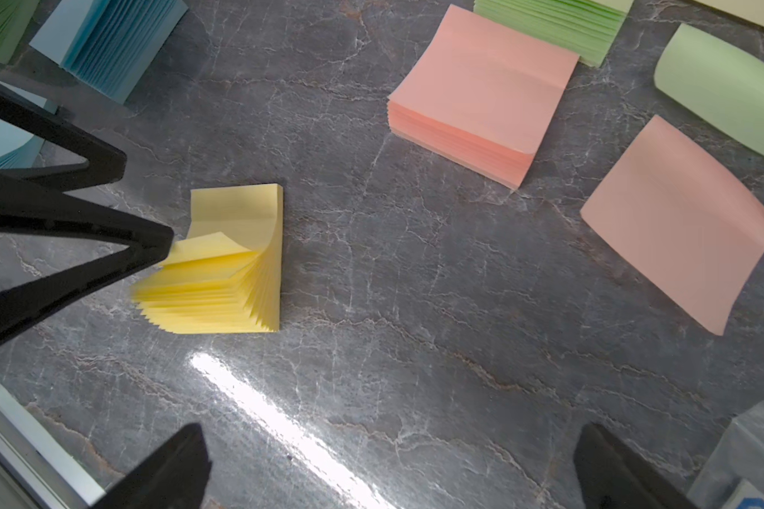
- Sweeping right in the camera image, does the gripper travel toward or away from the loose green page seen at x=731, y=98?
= toward
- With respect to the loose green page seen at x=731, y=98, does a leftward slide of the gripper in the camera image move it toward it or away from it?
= away from it
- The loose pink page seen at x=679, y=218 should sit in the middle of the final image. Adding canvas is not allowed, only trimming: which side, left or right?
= left
